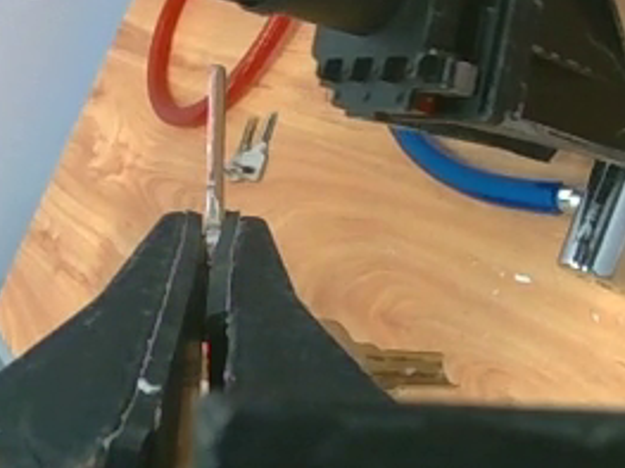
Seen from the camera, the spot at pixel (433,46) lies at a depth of 0.285 m.
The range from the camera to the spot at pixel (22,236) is 0.887 m.
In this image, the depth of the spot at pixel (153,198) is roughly 0.667 m.
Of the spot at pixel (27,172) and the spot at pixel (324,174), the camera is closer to the spot at pixel (324,174).
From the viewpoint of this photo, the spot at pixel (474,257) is 0.419 m away.
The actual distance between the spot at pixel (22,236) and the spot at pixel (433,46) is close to 0.670 m.
